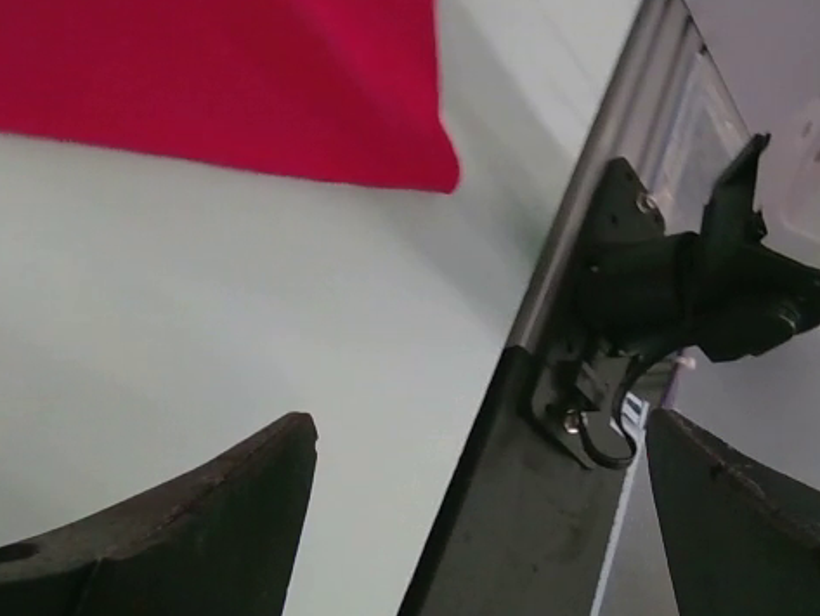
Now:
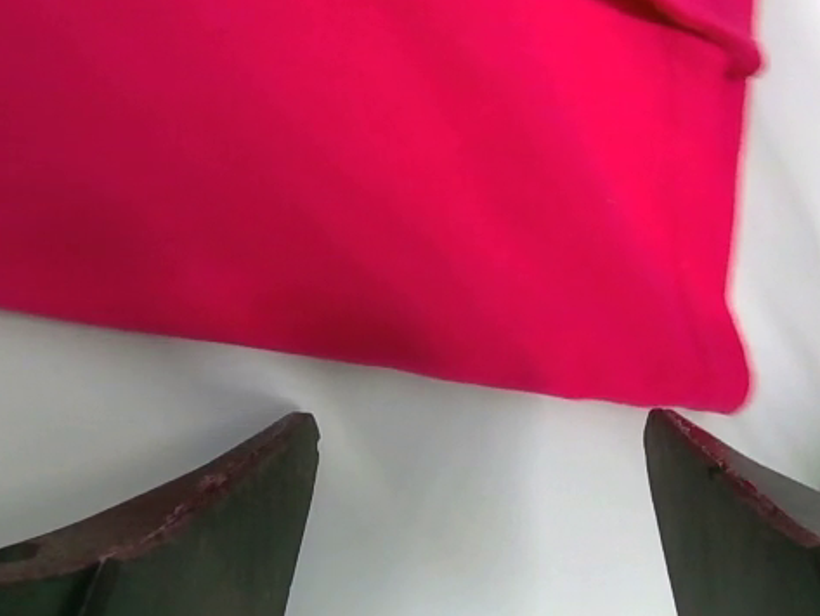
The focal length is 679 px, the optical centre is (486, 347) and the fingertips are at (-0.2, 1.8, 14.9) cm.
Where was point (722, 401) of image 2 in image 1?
[442, 184]
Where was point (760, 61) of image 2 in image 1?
out of view
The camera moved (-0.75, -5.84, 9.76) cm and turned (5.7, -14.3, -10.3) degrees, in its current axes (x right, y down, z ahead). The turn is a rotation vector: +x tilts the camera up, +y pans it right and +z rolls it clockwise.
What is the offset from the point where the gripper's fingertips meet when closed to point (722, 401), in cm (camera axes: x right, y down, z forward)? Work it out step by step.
Same point in image 1: (442, 184)
Lens distortion: small
Without the rotation = (442, 184) rotated by (-5.7, 14.3, 10.3) degrees = (636, 262)
Disparity in y = 262 - 401 = -139 px
Pixels from centre = 262 - 347 = -85 px
Depth = (focal length × move down - pixels from centre × move ahead) / disparity = (679 × (-5.84) - (-85) × 9.76) / (-139) = (-3965.36 - (-829.6)) / (-139) = -3135.76 / (-139) = 22.6 cm
Right of the camera = (x - centre x) × depth / focal length = (722 - 486) × 22.6 / 679 = 7.9 cm
Down from the camera = (y - centre y) × depth / focal length = (401 - 347) × 22.6 / 679 = 1.8 cm
From the fingertips = (right, down, depth) - fingertips = (7.9, 1.8, 22.6) - (-0.2, 1.8, 14.9) = (8.1, 0.0, 7.7) cm
Between the fingers? no
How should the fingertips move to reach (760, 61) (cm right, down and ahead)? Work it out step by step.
Same point in image 1: out of view, so can't triangulate
Depth ≈ 23.9 cm
Right of the camera = (x - centre x) × depth / focal length = (760 - 486) × 23.9 / 679 = 9.6 cm
Down from the camera = (y - centre y) × depth / focal length = (61 - 347) × 23.9 / 679 = -10.1 cm
From the fingertips = (right, down, depth) - fingertips = (9.6, -10.1, 23.9) - (-0.2, 1.8, 14.9) = (9.8, -11.9, 9.0) cm
Between the fingers? no
